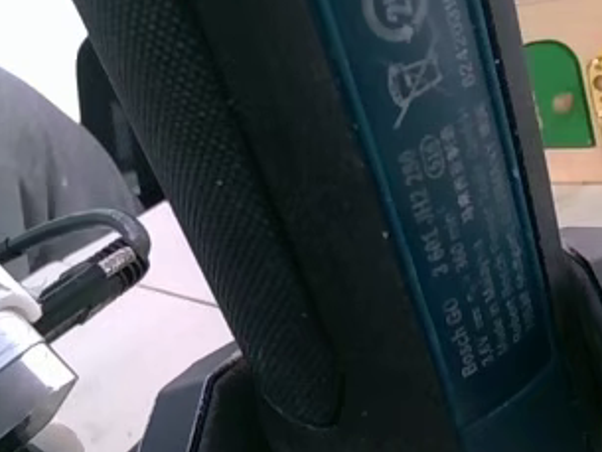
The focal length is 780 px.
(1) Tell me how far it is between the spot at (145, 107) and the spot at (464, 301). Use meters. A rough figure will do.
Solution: 0.03 meters
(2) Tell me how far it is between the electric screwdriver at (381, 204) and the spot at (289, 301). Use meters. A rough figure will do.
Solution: 0.01 meters
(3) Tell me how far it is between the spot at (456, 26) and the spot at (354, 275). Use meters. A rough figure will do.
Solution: 0.02 meters
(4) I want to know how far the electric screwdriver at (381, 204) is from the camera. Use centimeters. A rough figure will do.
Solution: 6 centimeters
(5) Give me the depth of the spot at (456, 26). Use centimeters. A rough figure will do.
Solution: 6 centimeters
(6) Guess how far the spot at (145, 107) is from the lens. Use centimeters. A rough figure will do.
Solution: 6 centimeters
